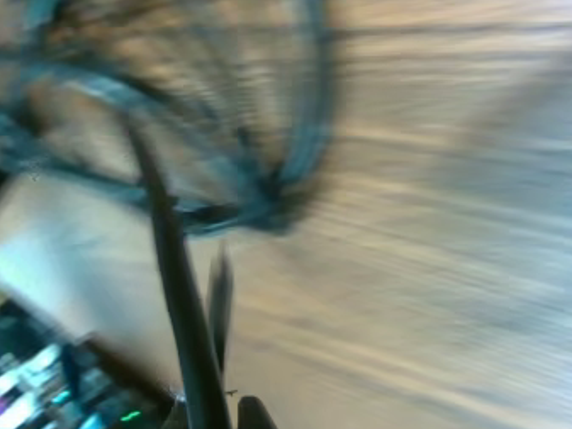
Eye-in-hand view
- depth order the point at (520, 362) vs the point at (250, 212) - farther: point at (250, 212)
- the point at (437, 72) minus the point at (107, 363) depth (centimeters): -44
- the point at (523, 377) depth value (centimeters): 16
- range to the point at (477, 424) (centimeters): 19
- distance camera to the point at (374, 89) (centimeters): 13
